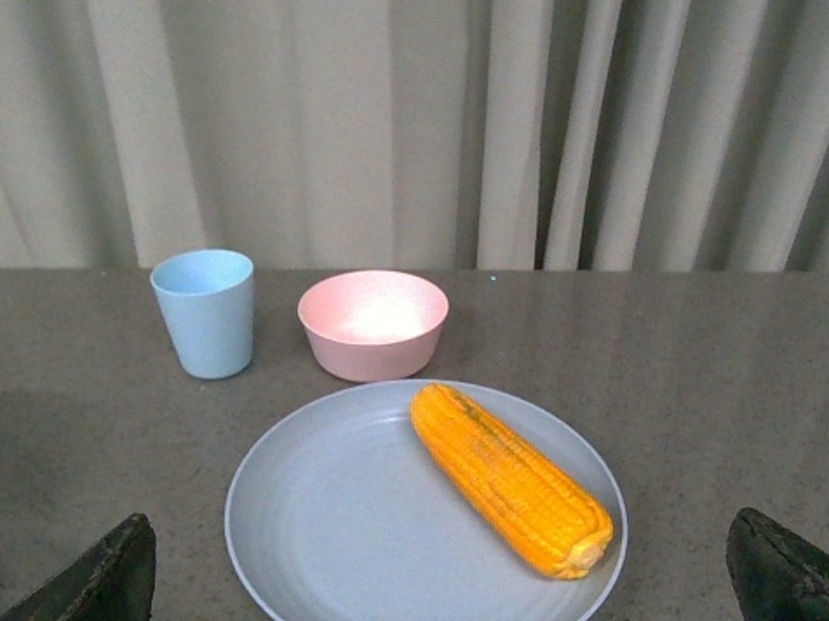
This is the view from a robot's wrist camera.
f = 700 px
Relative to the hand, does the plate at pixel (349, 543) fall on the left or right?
left
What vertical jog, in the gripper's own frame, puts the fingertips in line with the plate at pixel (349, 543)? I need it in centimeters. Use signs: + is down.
21
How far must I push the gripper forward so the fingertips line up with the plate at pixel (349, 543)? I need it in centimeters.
22
